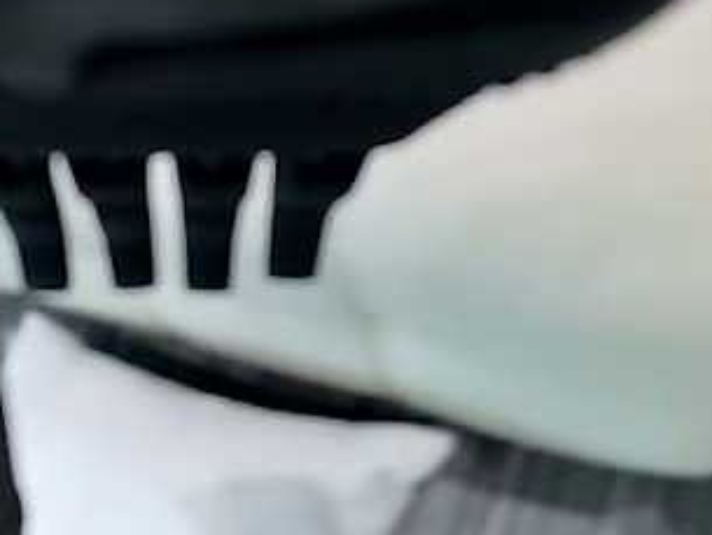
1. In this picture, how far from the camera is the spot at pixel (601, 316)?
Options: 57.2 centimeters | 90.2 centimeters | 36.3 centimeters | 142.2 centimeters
36.3 centimeters
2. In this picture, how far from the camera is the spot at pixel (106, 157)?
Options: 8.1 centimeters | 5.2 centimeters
8.1 centimeters
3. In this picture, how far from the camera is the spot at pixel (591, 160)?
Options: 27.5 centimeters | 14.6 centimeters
27.5 centimeters
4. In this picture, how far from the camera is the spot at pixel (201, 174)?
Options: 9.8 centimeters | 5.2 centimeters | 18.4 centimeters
9.8 centimeters
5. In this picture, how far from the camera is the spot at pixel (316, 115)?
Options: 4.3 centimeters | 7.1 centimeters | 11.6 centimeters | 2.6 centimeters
7.1 centimeters
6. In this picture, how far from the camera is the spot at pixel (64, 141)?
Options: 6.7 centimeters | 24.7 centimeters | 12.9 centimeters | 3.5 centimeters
6.7 centimeters
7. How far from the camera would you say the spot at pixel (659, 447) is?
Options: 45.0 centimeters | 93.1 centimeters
45.0 centimeters
